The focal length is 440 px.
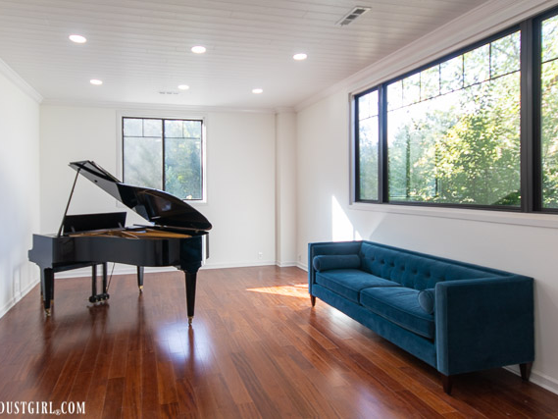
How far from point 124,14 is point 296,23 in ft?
4.59

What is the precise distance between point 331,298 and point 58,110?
523 centimetres

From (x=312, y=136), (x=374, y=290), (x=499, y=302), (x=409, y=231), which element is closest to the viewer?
(x=499, y=302)

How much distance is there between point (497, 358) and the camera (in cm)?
292

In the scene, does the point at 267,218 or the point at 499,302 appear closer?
the point at 499,302

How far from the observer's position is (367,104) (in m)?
5.51

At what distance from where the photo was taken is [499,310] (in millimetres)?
2922

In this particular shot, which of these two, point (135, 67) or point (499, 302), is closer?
point (499, 302)

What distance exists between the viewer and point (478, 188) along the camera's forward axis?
12.2 feet

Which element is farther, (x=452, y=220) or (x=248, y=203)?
(x=248, y=203)

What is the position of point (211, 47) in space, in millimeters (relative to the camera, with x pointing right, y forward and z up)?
(-672, 4379, 1610)

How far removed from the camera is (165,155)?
7.44 meters

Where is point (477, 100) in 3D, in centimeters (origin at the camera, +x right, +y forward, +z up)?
(170, 373, 93)

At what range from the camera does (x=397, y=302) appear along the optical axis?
336 cm

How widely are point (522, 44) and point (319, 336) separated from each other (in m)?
2.90

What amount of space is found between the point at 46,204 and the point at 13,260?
1.77 m

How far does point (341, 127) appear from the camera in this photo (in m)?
5.98

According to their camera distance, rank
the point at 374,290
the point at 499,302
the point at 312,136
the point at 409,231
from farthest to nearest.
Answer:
1. the point at 312,136
2. the point at 409,231
3. the point at 374,290
4. the point at 499,302

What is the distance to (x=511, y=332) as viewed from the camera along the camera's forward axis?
9.69 ft

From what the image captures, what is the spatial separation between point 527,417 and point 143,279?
5.22 meters

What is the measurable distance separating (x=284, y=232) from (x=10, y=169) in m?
4.20

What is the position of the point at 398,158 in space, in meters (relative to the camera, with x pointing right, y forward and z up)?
(1.34, 4.91, 0.57)

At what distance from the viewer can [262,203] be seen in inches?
308
